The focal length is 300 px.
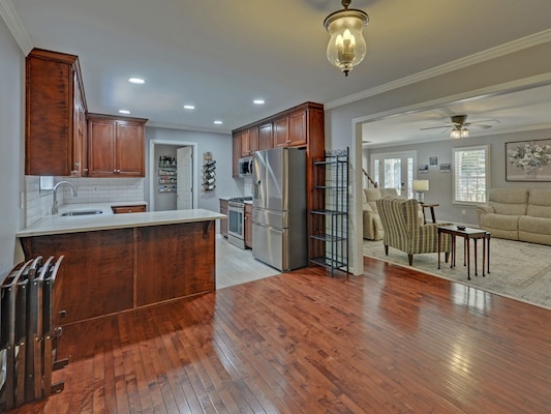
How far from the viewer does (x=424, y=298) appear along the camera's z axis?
10.7 ft

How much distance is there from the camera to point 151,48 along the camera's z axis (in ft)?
8.78

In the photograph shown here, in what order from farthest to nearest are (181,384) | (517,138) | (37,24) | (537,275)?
(517,138)
(537,275)
(37,24)
(181,384)

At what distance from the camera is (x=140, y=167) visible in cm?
569

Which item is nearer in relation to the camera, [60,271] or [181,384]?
[181,384]

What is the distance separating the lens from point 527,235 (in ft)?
18.9

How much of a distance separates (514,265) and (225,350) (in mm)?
4457

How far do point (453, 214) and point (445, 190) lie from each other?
70cm

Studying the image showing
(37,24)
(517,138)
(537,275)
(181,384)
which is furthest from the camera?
(517,138)

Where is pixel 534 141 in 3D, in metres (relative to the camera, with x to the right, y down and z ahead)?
(5.74, -1.45, 6.31)

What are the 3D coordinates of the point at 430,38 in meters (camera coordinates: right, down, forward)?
(1.28, -1.38, 2.39)

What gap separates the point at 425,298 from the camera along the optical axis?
325cm

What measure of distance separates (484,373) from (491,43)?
2579mm

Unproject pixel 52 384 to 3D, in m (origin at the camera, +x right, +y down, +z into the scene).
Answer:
(-1.40, 1.12, 1.97)

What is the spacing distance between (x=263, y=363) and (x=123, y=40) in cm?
280

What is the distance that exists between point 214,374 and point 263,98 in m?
3.41

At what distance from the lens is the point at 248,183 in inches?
278

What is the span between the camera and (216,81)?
11.5ft

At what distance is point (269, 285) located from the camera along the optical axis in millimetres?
3834

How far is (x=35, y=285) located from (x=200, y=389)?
1178 millimetres

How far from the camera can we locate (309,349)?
2.32 m

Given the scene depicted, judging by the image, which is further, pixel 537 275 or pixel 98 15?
pixel 537 275

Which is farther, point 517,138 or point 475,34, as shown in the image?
point 517,138
